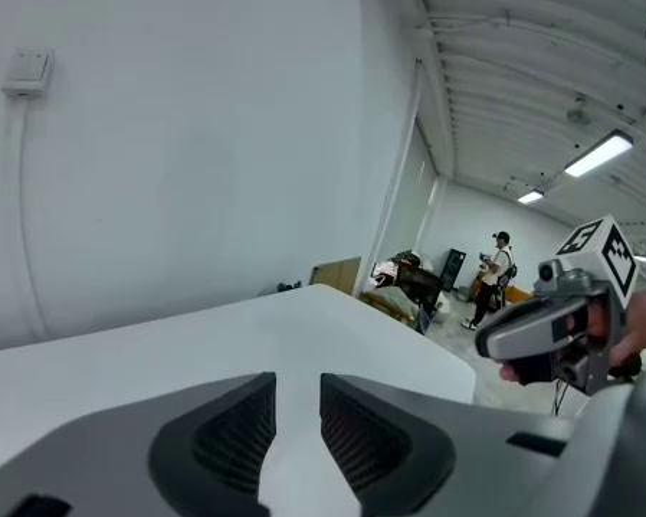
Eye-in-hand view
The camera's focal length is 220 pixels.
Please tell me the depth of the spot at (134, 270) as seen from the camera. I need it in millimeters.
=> 396mm
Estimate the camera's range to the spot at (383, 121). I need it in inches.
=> 47.0in
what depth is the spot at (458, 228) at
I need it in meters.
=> 4.475m
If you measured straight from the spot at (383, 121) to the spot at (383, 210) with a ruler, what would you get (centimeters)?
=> 65.7cm
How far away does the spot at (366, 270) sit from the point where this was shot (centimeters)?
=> 176.7cm
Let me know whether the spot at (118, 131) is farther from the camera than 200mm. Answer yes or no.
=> yes
